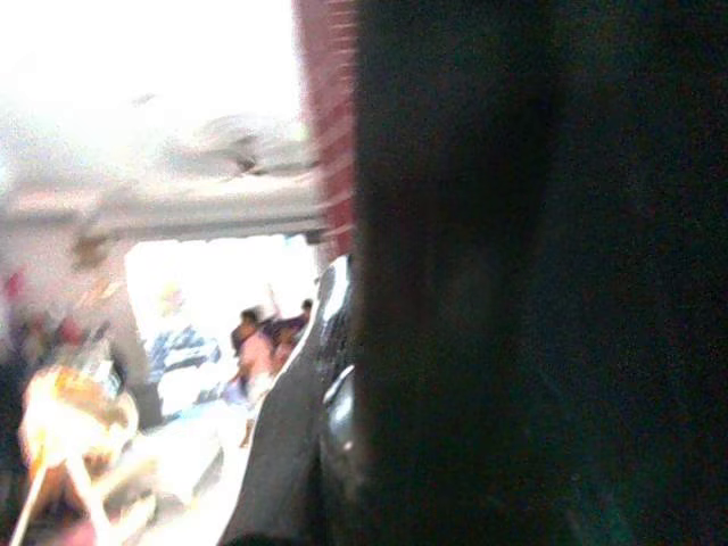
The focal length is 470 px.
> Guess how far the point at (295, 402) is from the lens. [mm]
Depth: 62 mm.
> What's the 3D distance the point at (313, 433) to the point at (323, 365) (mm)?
Just about 9 mm.
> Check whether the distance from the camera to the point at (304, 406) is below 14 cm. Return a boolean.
true
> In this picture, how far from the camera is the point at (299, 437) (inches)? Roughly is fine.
Estimated at 2 in.
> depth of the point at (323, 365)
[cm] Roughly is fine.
6 cm.
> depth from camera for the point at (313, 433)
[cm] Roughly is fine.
Close to 6 cm.
